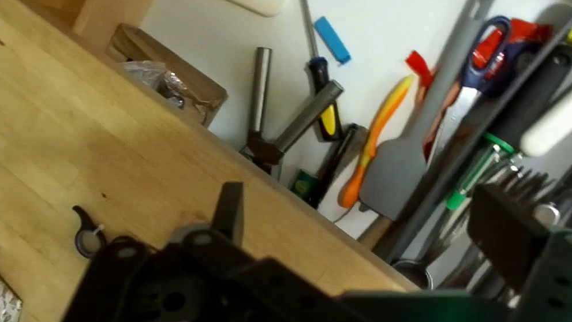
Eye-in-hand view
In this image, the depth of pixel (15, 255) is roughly 39cm.
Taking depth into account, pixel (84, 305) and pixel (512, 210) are 12cm apart.
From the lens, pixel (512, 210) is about 13cm away.
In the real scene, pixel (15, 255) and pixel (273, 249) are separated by 25cm, point to point.
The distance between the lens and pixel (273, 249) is 33cm.
